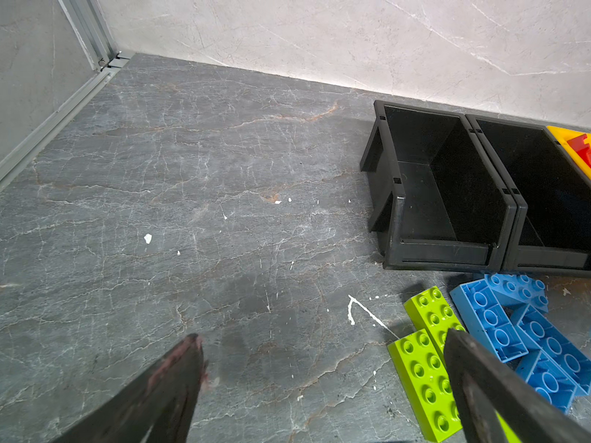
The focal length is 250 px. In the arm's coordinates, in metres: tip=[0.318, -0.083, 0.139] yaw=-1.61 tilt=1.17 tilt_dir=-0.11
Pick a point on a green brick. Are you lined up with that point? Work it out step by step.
Green brick: pixel (414, 356)
Where the gripper would land, going straight down: (300, 396)
Offset right in the image ≈ 0.090 m
Offset up in the image ≈ 0.024 m
Image right, in the arm's axes = (cos(yaw), sin(yaw)) = (cos(-1.61), sin(-1.61)) = (-0.039, -0.999)
Image up, in the arm's axes = (-sin(yaw), cos(yaw)) = (0.999, -0.039)
Move = offset right * image right + offset up * image up = 0.090 * (-0.039, -0.999) + 0.024 * (0.999, -0.039) = (0.020, -0.091) m
Goal = tip + move = (0.318, -0.083) + (0.020, -0.091) = (0.338, -0.174) m
Length of the move = sqrt(0.020^2 + (-0.091)^2) = 0.093 m
Lined up (within 0.02 m)? 0.093 >= 0.02, so no
